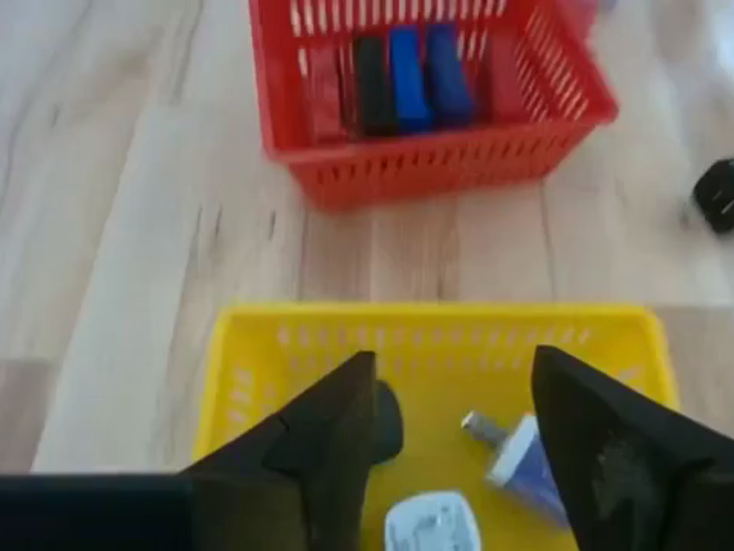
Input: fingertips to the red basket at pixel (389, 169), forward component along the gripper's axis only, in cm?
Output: Approx. 12.6 centimetres
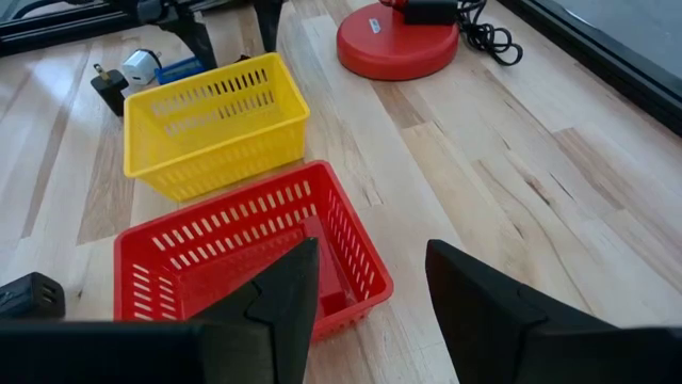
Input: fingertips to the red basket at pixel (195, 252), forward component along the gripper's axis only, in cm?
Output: Approx. 13.3 centimetres
